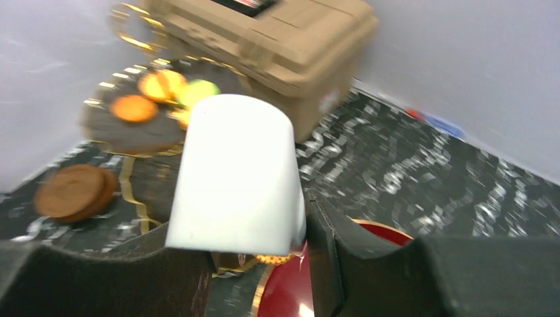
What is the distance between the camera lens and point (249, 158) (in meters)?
0.09

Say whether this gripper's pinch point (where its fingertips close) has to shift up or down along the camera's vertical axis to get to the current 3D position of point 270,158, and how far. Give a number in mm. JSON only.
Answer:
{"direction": "up", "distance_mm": 18}

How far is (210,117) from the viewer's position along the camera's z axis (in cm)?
9.4

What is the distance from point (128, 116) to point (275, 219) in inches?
10.98

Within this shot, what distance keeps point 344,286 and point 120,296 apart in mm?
47

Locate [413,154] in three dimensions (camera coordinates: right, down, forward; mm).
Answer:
(264, -14, 567)

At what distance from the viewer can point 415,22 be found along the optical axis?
53.1cm

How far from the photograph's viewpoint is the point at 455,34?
499 millimetres

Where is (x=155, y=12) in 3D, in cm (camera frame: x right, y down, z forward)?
(-24.5, -29.2, 55.6)

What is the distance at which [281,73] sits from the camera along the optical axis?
0.43 m

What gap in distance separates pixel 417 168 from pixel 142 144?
0.48 meters

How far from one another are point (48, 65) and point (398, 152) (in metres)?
0.70

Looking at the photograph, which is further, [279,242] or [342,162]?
[342,162]

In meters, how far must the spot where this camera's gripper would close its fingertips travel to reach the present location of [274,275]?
0.33

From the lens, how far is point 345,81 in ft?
1.94

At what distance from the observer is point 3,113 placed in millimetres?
530

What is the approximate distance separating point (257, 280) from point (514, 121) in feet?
1.75

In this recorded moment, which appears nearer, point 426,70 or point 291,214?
point 291,214

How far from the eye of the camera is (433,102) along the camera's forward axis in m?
0.60

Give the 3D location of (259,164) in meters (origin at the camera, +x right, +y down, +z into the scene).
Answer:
(-0.007, 0.001, 0.090)

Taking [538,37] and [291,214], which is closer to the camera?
[291,214]

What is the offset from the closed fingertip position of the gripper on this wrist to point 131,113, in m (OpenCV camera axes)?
(-0.153, -0.070, 0.159)

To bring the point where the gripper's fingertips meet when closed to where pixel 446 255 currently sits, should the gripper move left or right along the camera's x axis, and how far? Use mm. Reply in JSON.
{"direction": "right", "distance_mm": 27}

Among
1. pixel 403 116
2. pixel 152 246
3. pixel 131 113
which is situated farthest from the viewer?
pixel 403 116

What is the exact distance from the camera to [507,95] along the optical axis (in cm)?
50.0

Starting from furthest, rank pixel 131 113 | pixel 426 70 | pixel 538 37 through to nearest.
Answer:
pixel 426 70, pixel 538 37, pixel 131 113

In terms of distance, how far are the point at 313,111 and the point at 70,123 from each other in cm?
53.4
